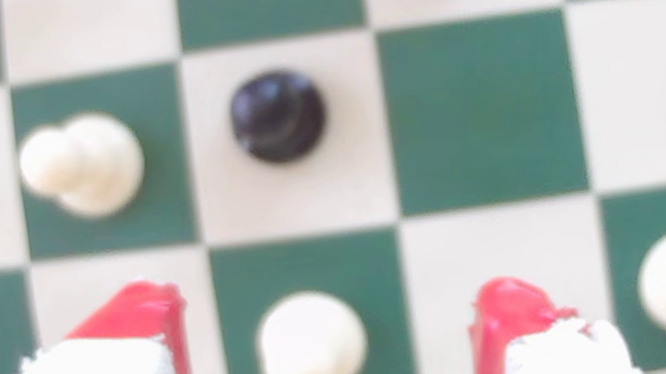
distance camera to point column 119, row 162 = 19.1 cm
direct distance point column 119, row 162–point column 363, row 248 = 4.9 cm
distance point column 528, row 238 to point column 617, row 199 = 1.9 cm
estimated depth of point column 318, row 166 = 19.7 cm
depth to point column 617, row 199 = 19.2 cm
